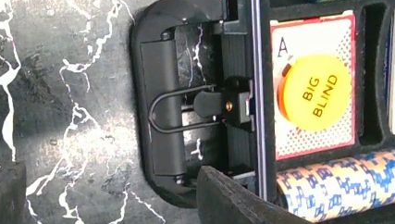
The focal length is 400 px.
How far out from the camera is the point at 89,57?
0.823ft

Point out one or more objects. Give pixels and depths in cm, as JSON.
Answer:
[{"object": "red deck", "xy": [337, 41], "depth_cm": 28.9}, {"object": "case handle", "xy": [165, 113], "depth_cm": 25.5}]

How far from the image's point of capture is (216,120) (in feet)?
0.884

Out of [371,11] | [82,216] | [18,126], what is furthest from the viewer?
[371,11]

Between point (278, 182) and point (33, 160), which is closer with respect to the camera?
point (33, 160)

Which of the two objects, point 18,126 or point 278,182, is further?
point 278,182

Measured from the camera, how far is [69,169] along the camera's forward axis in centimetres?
25.7

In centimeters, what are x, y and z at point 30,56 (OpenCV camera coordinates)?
(-10.4, -3.5, 23.5)

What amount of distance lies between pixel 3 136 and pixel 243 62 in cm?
15.6

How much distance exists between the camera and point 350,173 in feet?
0.974

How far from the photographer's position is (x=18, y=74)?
9.22 inches

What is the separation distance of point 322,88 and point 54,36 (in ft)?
0.564

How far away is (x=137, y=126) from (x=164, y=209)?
6.5 centimetres

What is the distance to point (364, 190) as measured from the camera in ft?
0.972

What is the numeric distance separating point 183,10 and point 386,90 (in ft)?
0.574

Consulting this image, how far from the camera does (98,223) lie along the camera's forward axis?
0.271m

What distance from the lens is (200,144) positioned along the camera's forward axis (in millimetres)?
294

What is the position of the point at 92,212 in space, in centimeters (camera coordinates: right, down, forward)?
(-7.3, 7.0, 26.8)
